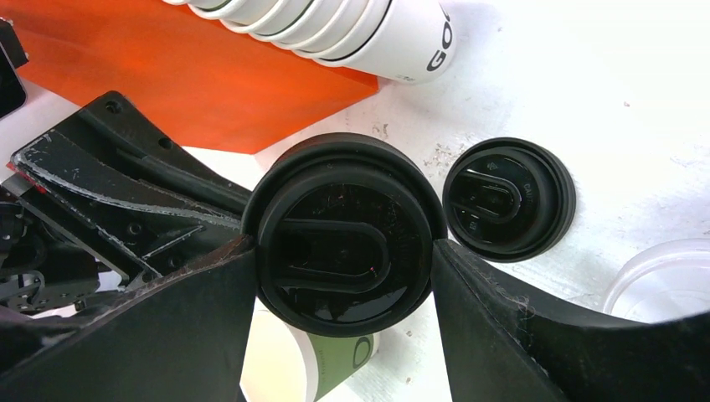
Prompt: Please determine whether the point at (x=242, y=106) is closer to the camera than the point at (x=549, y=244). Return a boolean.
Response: false

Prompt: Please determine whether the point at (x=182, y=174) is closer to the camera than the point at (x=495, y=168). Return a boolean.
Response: true

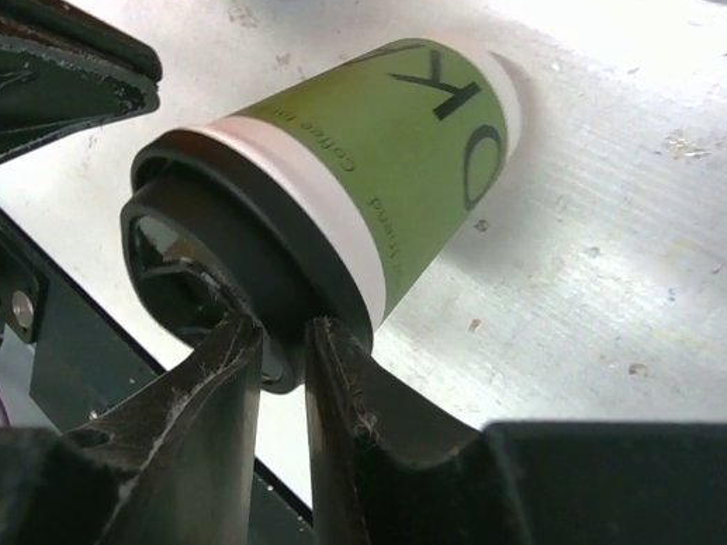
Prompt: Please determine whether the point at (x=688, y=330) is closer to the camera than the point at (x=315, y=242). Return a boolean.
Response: false

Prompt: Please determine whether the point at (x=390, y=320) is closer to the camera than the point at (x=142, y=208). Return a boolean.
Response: false

